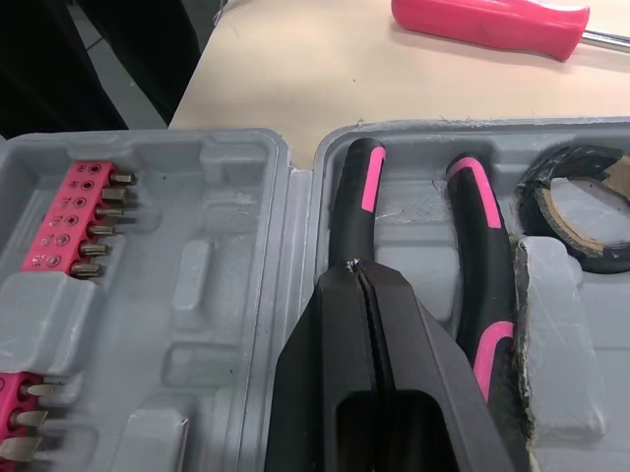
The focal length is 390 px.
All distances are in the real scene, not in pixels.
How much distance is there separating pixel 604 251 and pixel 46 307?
0.568 ft

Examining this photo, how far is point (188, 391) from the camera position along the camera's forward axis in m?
0.111

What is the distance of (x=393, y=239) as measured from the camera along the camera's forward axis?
0.129 m

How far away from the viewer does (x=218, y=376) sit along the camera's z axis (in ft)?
0.367

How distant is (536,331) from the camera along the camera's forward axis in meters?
0.103

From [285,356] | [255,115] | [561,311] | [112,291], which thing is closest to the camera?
[285,356]

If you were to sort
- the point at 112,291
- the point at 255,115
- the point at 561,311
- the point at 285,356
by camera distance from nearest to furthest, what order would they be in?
1. the point at 285,356
2. the point at 561,311
3. the point at 112,291
4. the point at 255,115

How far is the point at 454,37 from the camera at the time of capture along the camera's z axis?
0.186m

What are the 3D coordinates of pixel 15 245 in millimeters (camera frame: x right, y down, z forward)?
(-110, 3, 138)

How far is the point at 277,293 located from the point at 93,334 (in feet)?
0.197

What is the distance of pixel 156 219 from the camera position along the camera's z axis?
14.0 cm

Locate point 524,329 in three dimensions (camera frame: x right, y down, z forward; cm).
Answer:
(5.6, 2.5, 10.3)

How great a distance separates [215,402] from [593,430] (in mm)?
97

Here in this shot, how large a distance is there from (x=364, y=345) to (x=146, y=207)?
0.112 meters

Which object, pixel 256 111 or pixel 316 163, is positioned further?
pixel 256 111

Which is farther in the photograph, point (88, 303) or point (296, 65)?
point (296, 65)

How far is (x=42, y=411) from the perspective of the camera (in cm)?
11.0

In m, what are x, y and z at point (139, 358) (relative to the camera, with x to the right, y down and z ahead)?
(-0.055, 0.037, 0.117)

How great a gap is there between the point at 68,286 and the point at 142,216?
0.034 metres

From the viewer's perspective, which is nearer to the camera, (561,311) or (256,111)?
(561,311)

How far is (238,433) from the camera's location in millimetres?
100

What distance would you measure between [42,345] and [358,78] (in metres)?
0.163

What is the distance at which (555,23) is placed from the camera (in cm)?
16.9
